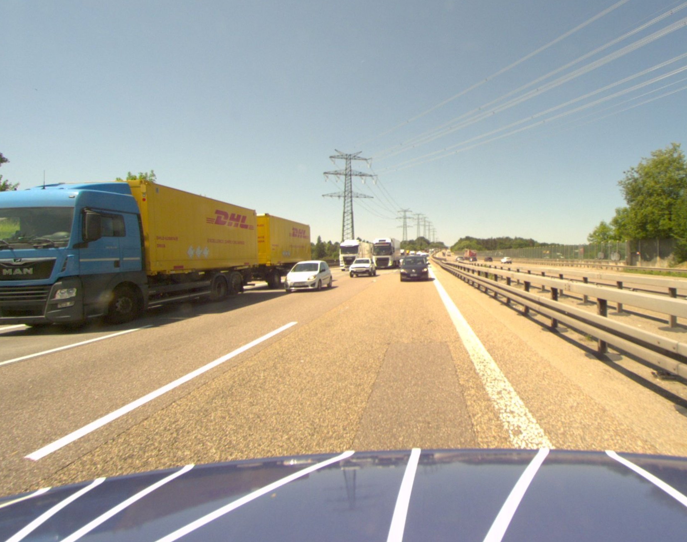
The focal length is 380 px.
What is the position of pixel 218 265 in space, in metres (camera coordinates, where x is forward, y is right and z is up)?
(15.76, -4.51, 0.22)

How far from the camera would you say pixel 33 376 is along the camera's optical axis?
6.95m

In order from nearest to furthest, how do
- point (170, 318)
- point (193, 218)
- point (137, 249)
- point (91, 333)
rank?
point (91, 333) < point (137, 249) < point (170, 318) < point (193, 218)

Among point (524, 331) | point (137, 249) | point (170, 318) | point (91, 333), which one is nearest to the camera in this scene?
point (524, 331)

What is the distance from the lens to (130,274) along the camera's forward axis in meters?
11.5

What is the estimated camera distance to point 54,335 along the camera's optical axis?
10859 millimetres

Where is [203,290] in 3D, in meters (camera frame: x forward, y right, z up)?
(15.29, -4.87, -0.70)

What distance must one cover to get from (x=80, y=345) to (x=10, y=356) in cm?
101

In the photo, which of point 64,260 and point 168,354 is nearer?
point 168,354

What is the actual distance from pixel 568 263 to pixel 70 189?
197ft

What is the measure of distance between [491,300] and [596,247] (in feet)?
150

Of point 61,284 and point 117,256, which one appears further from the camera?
point 117,256

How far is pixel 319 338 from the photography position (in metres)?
8.30

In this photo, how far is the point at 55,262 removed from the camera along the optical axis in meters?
9.89

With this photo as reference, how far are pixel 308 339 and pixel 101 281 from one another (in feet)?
19.0

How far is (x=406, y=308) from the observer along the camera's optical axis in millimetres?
11834

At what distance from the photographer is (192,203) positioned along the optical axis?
14.3 m

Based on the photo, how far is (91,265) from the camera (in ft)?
33.8

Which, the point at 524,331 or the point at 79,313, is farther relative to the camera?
the point at 79,313

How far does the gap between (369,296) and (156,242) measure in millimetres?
7800

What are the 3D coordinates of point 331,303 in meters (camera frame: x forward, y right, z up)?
(14.24, -0.27, -1.19)

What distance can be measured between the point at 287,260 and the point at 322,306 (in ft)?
33.1

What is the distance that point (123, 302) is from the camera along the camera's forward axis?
1131cm
